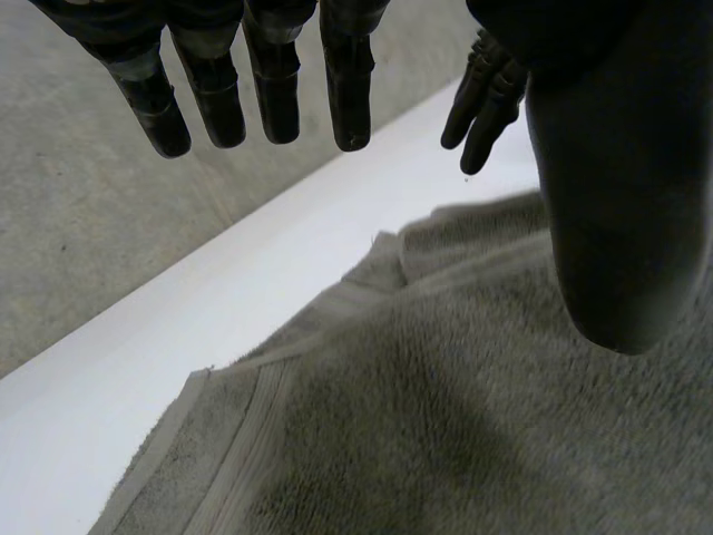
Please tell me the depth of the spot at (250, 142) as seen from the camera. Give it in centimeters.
About 69.7 centimeters from the camera.
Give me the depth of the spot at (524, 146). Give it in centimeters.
Close to 48.4 centimeters.
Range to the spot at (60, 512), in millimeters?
The depth is 293 millimeters.
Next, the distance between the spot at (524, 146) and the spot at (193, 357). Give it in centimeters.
It comes to 40.7 centimeters.
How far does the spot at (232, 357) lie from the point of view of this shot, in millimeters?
Somewhere near 363 millimeters.
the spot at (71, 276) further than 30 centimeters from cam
Yes
